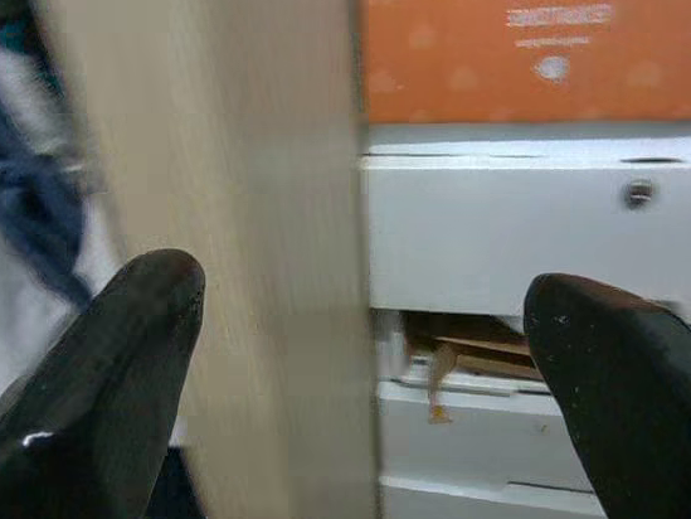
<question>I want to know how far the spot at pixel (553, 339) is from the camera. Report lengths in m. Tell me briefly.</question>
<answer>The spot at pixel (553, 339) is at a depth of 0.093 metres.</answer>
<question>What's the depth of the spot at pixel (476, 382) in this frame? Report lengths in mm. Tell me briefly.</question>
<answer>Relative to the camera, the spot at pixel (476, 382) sits at a depth of 543 millimetres.</answer>
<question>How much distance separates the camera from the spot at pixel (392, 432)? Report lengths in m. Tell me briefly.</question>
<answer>From the viewpoint of this photo, the spot at pixel (392, 432) is 0.584 metres away.</answer>
